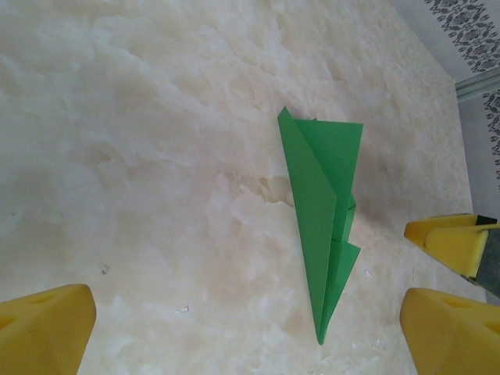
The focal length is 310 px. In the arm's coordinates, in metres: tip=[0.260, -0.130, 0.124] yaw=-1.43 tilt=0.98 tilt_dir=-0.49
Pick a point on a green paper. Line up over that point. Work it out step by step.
Green paper: pixel (322, 148)
Going straight down, the gripper lands at: (117, 289)
Offset right in the picture ≈ 0.148 m
Offset up in the picture ≈ 0.117 m
Picture right, in the arm's axes = (cos(yaw), sin(yaw)) = (cos(-1.43), sin(-1.43)) = (0.140, -0.990)
Picture up, in the arm's axes = (-sin(yaw), cos(yaw)) = (0.990, 0.140)
Move = offset right × picture right + offset up × picture up = 0.148 × (0.140, -0.990) + 0.117 × (0.990, 0.140) = (0.137, -0.130) m
New position = tip + move = (0.260, -0.130) + (0.137, -0.130) = (0.397, -0.260) m
Distance to move = √(0.137² + (-0.130)²) = 0.189 m
Lined up to begin with (within 0.02 m)? 0.189 ≥ 0.02, so no
